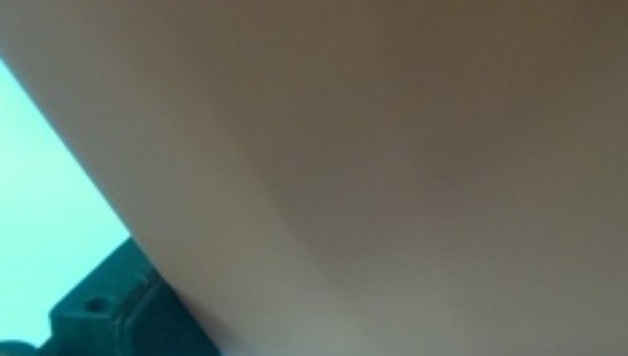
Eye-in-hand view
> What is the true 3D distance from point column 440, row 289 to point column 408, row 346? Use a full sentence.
distance from point column 440, row 289 to point column 408, row 346 is roughly 16 mm
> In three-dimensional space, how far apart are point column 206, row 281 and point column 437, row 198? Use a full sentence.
Point column 437, row 198 lies at a distance from point column 206, row 281 of about 34 mm.
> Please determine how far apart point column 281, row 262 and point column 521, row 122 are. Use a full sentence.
A string stretched from point column 281, row 262 to point column 521, row 122 would measure 33 mm.
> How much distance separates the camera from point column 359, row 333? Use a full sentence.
Measured from the camera, point column 359, row 333 is 75 mm away.
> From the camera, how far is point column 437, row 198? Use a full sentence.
Measured from the camera, point column 437, row 198 is 51 mm away.
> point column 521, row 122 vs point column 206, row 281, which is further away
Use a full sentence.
Of point column 521, row 122 and point column 206, row 281, the camera is farther from point column 206, row 281.
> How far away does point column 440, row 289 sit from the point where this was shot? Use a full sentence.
In camera coordinates, point column 440, row 289 has a depth of 63 mm.
